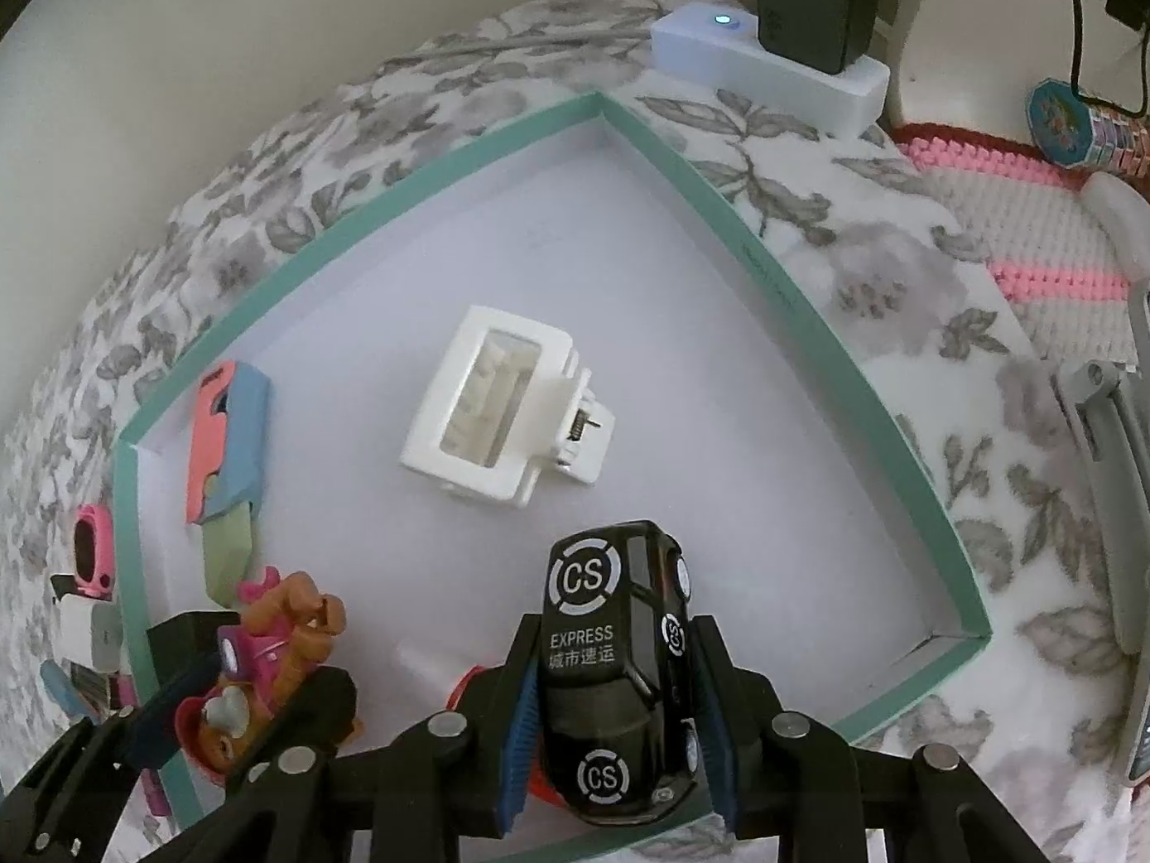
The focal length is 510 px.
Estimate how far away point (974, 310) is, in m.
0.143
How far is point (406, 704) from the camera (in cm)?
14.3
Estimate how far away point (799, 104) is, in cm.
16.8
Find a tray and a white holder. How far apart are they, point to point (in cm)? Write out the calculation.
Tray: pixel (752, 440), depth ≈ 14.4 cm
White holder: pixel (508, 407), depth ≈ 13.3 cm
Offset in the image plane ≈ 6.9 cm
Depth offset = 14.4 − 13.3 = 1.1 cm
Total distance = √(offset in the image plane² + depth offset²) = √(6.9² + 1.1²) = 7.0 cm
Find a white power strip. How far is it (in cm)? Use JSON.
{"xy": [770, 81], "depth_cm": 16.6}
